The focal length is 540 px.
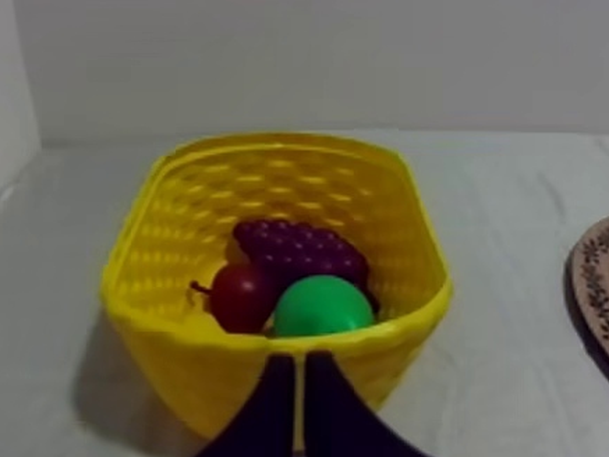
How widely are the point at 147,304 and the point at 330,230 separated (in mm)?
151

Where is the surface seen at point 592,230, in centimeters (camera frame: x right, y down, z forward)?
(27.4, 0.0, 45.9)

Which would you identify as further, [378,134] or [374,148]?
[378,134]

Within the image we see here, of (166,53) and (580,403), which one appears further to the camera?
(166,53)

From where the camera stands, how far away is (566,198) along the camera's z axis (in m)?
0.523

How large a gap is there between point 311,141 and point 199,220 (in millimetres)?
108

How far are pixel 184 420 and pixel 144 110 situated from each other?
0.464 m

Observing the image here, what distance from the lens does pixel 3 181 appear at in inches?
22.70

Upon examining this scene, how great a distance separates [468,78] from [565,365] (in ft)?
1.352

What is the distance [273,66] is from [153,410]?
0.443 metres

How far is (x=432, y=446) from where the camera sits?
0.301 m

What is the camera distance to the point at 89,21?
0.600 meters

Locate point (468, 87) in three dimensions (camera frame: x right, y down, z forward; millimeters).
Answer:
(208, -179, 643)

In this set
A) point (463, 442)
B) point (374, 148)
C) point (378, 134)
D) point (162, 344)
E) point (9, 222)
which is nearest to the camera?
point (162, 344)

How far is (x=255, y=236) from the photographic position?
411mm

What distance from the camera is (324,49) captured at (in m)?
0.625

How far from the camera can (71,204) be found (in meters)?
0.555

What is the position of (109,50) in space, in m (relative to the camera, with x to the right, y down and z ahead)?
(-0.243, -0.225, 0.620)

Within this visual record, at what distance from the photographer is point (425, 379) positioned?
345 millimetres

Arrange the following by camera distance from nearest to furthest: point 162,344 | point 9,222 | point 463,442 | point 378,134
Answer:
point 162,344, point 463,442, point 9,222, point 378,134

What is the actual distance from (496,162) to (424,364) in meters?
0.325

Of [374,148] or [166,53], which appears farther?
[166,53]

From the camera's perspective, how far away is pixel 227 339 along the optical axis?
0.783 feet
